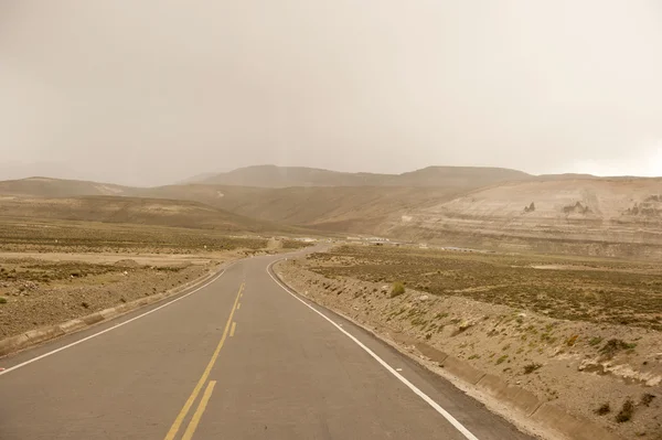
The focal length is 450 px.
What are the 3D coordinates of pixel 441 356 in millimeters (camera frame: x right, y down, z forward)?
(3113, 3841, 12555)

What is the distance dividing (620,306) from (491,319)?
13283 millimetres

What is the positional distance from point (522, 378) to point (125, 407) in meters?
7.74

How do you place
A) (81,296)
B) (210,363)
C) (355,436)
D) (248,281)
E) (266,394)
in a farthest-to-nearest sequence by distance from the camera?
(248,281)
(81,296)
(210,363)
(266,394)
(355,436)

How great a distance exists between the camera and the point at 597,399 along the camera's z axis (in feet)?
24.8

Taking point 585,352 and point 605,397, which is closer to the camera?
point 605,397

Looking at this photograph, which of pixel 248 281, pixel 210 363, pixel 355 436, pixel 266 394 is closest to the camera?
pixel 355 436

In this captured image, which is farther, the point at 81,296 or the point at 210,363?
the point at 81,296

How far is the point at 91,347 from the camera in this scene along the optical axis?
496 inches

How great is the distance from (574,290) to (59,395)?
31539 mm

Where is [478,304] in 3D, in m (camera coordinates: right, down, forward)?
(5.14, 2.96, 15.59)

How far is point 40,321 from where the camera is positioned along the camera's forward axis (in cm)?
1546

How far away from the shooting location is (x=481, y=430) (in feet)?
22.7

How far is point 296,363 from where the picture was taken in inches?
437

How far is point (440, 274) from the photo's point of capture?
43.5 m

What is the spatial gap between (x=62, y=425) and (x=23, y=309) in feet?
38.4

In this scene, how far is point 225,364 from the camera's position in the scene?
35.6 feet

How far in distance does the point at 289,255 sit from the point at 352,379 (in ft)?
221

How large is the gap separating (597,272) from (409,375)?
54791mm

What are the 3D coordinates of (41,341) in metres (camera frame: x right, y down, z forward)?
(-8.83, 3.70, 13.63)

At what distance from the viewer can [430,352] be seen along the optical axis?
13281 millimetres

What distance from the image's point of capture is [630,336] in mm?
9188
